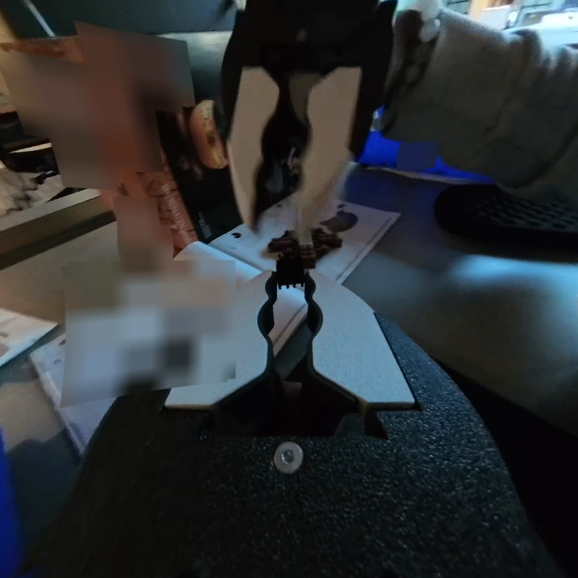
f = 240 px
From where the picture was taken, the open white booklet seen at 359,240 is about 0.298 metres away.
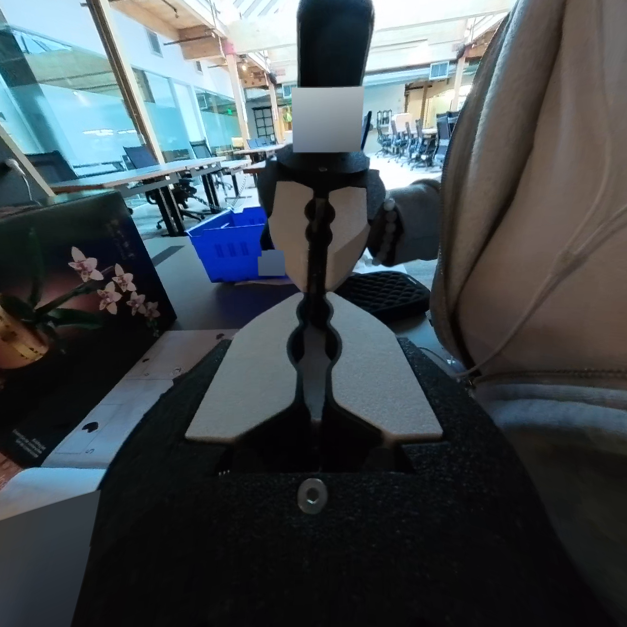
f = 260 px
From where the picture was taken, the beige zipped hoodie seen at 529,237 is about 0.141 metres away.
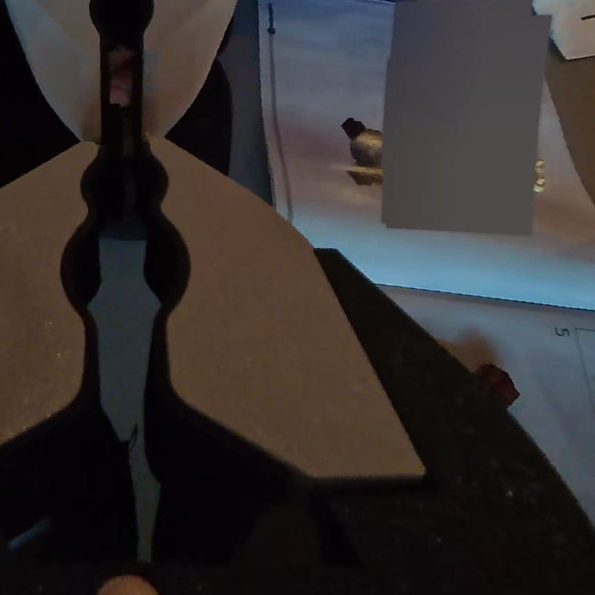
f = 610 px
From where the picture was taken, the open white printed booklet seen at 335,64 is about 0.355 metres away.
